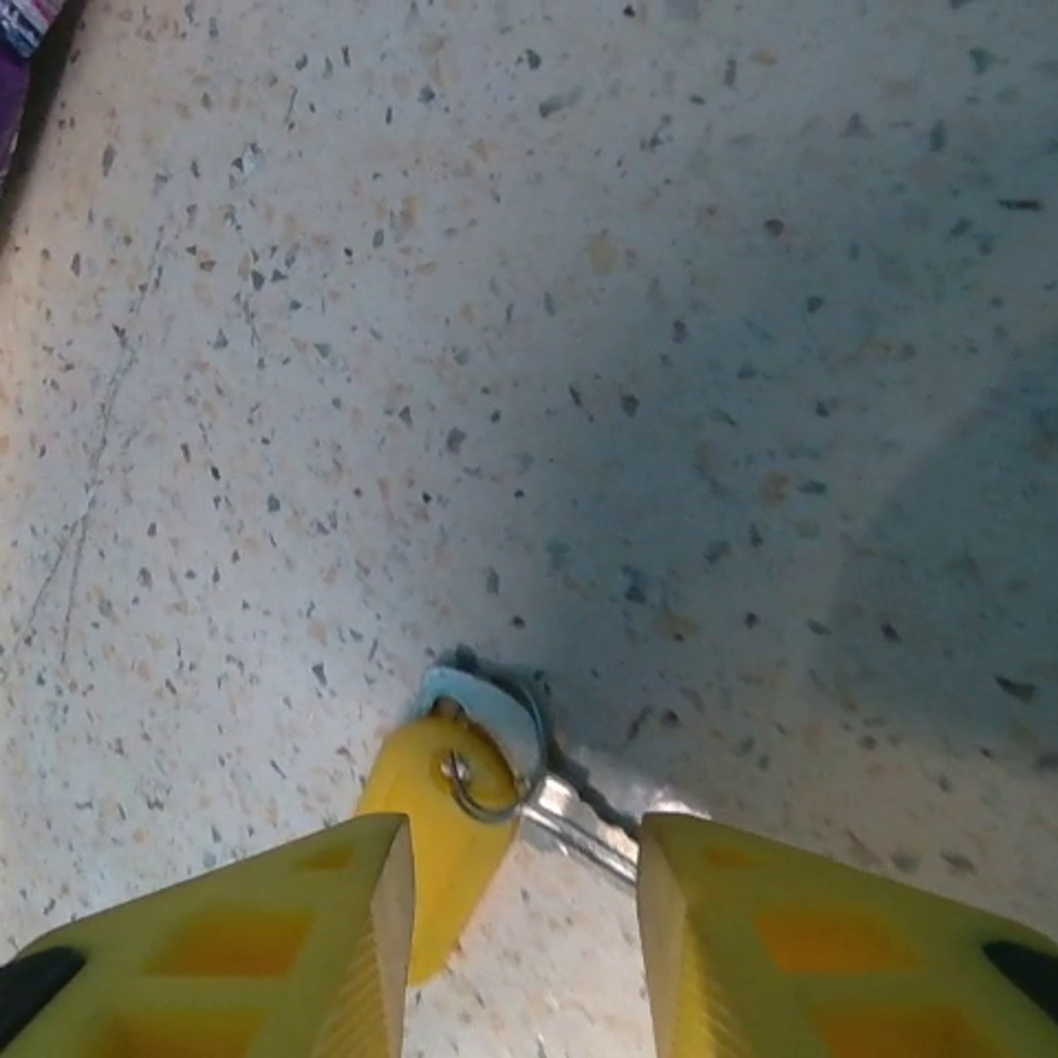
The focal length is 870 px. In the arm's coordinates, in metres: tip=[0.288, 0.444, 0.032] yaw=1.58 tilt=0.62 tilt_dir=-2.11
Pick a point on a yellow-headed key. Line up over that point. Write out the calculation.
Yellow-headed key: at (437, 834)
Going straight down, the gripper lands at: (597, 796)
Offset right in the picture ≈ -0.021 m
Offset up in the picture ≈ -0.009 m
Picture right, in the arm's axes = (cos(yaw), sin(yaw)) = (cos(1.58), sin(1.58)) = (-0.009, 1.000)
Picture up, in the arm's axes = (-sin(yaw), cos(yaw)) = (-1.000, -0.009)
Move = offset right × picture right + offset up × picture up = -0.021 × (-0.009, 1.000) + (-0.009) × (-1.000, -0.009) = (0.009, -0.021) m
Target = tip + move = (0.288, 0.444) + (0.009, -0.021) = (0.297, 0.423) m
Distance to move = √(0.009² + (-0.021)²) = 0.023 m
Lined up before the move (within 0.02 m)? 0.023 ≥ 0.02, so no
